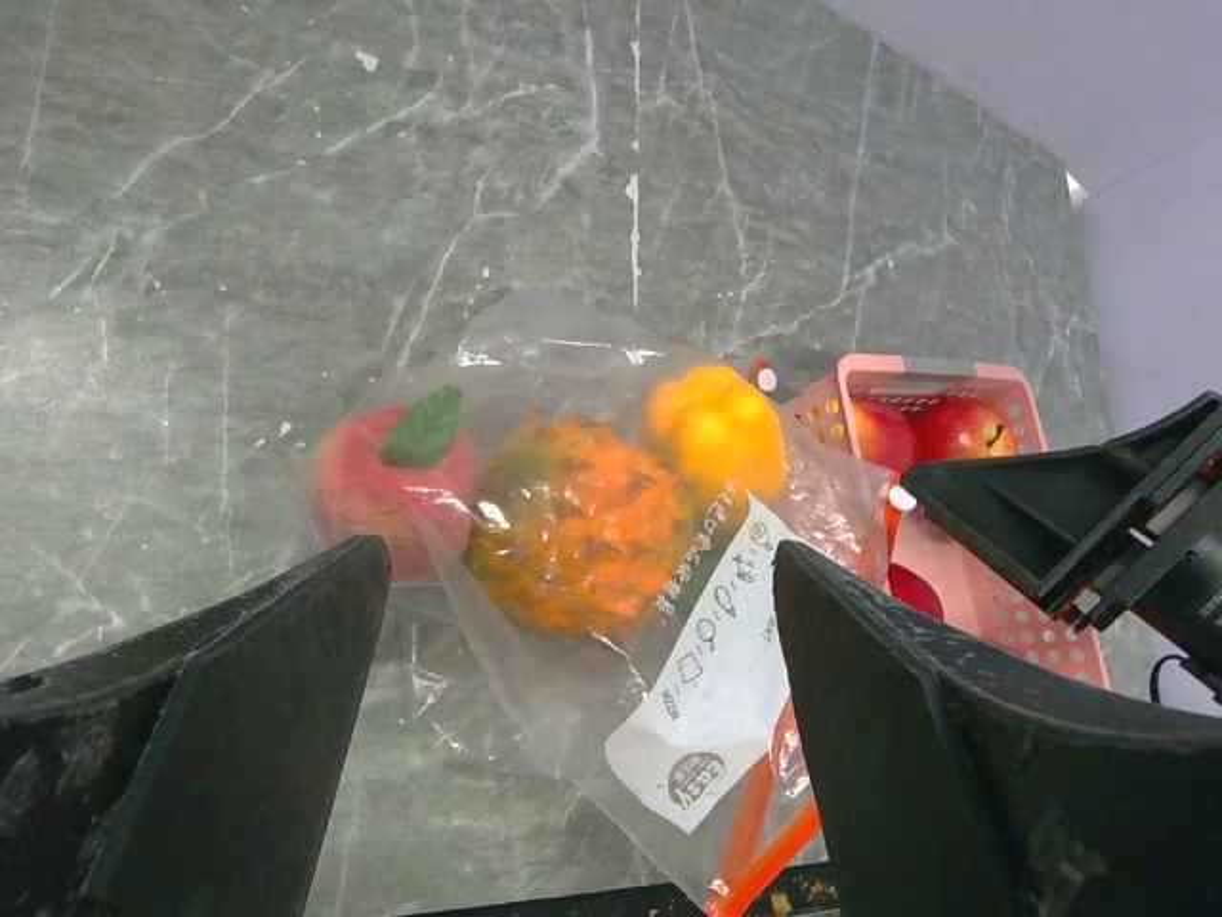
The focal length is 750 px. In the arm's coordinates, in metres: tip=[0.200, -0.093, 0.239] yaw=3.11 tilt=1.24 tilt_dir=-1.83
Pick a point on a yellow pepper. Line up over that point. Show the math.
Yellow pepper: at (711, 419)
Going straight down, the gripper lands at: (342, 634)
Error right in the picture ≈ 0.137 m
Error up in the picture ≈ 0.098 m
Picture right, in the arm's axes = (cos(yaw), sin(yaw)) = (cos(3.11), sin(3.11)) = (-1.000, 0.032)
Picture up, in the arm's axes = (-sin(yaw), cos(yaw)) = (-0.032, -1.000)
Move = error right × picture right + error up × picture up = 0.137 × (-1.000, 0.032) + 0.098 × (-0.032, -1.000) = (-0.140, -0.094) m
New position = tip + move = (0.200, -0.093) + (-0.140, -0.094) = (0.060, -0.187) m
Length of the move = √((-0.140)² + (-0.094)²) = 0.169 m
Already lined up (within 0.02 m)? 0.169 ≥ 0.02, so no
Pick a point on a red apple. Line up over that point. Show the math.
Red apple: at (884, 430)
Going straight down, the gripper lands at: (342, 634)
Error right in the picture ≈ 0.298 m
Error up in the picture ≈ 0.131 m
Picture right, in the arm's axes = (cos(yaw), sin(yaw)) = (cos(3.11), sin(3.11)) = (-1.000, 0.032)
Picture up, in the arm's axes = (-sin(yaw), cos(yaw)) = (-0.032, -1.000)
Move = error right × picture right + error up × picture up = 0.298 × (-1.000, 0.032) + 0.131 × (-0.032, -1.000) = (-0.302, -0.121) m
New position = tip + move = (0.200, -0.093) + (-0.302, -0.121) = (-0.102, -0.214) m
Length of the move = √((-0.302)² + (-0.121)²) = 0.325 m
Already lined up (within 0.02 m)? 0.325 ≥ 0.02, so no
